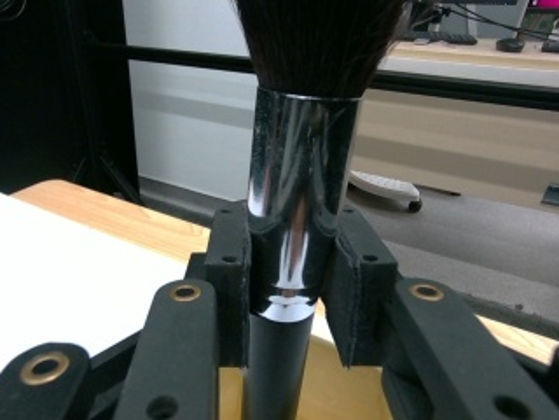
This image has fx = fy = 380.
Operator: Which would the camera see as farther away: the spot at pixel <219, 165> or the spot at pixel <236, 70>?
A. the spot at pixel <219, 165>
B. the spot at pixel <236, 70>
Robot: A.
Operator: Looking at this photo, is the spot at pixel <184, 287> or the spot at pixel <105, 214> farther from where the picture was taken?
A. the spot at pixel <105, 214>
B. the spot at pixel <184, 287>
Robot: A.
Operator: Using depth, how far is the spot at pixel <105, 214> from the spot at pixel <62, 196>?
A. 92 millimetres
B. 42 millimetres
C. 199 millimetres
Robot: A.
